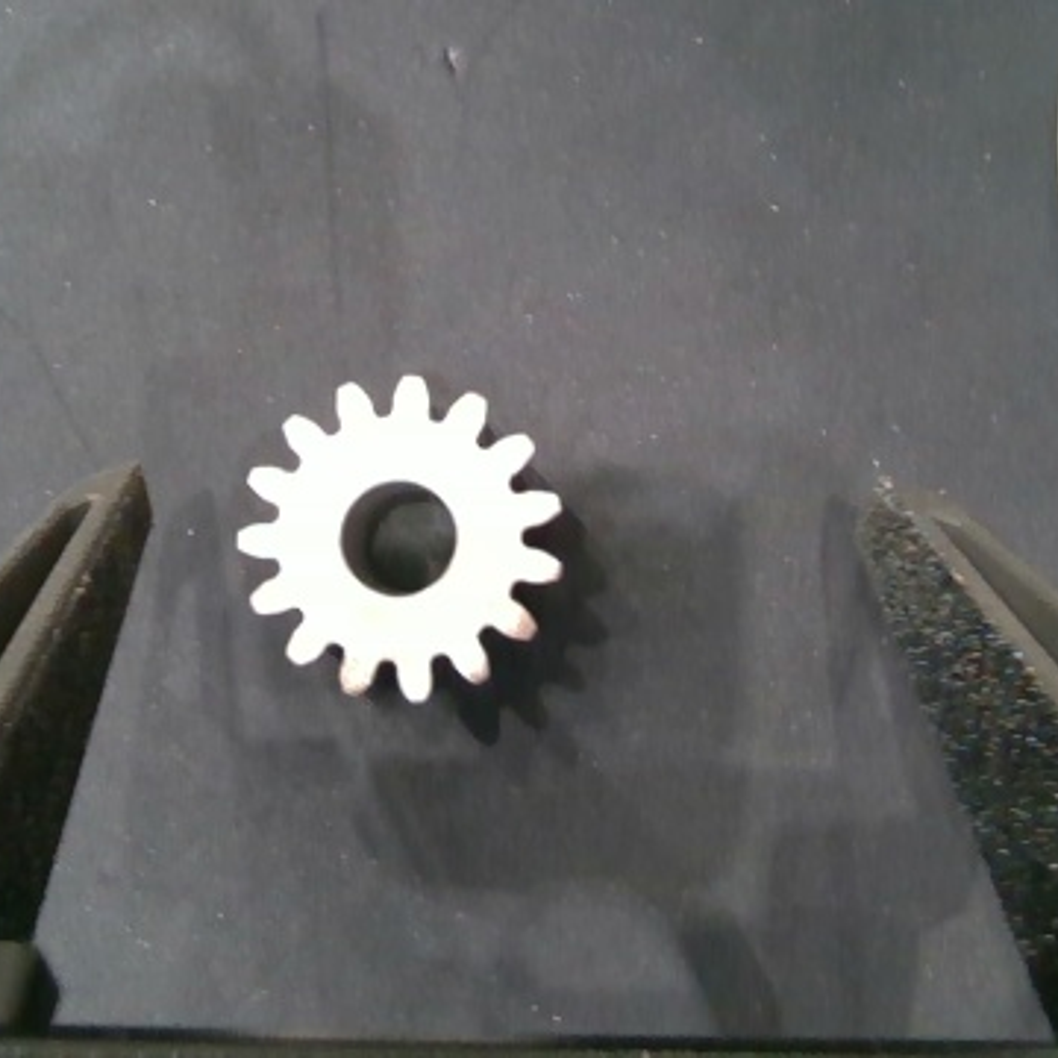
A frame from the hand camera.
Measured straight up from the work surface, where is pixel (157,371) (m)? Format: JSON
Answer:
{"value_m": 0.000}
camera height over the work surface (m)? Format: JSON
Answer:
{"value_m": 0.147}
